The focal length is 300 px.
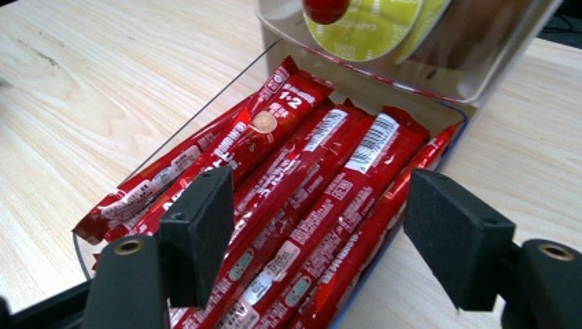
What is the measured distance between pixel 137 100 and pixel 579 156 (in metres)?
0.378

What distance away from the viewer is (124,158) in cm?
24.4

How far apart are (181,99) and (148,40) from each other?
12.4 cm

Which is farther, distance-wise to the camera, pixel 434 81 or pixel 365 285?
pixel 365 285

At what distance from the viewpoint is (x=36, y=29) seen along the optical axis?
379mm

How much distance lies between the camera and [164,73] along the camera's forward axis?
1.018 ft

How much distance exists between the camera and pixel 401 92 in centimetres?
14.8

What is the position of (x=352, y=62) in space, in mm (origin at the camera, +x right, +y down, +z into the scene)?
(28, -47, 136)

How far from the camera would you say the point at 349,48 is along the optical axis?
0.133m

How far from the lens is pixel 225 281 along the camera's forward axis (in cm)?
11.5

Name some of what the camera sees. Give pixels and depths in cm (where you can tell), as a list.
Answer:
- red stick packets [302,199]: 13.4 cm
- clear tray [435,102]

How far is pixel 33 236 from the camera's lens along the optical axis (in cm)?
20.6

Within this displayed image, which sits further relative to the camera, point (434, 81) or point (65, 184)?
point (65, 184)

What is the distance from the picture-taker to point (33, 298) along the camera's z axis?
0.594ft

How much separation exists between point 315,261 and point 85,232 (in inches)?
4.06

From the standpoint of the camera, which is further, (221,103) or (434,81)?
(221,103)

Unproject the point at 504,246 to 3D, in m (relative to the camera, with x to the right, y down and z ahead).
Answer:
(0.047, 0.018, 0.065)

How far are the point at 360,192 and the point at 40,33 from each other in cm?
45.6
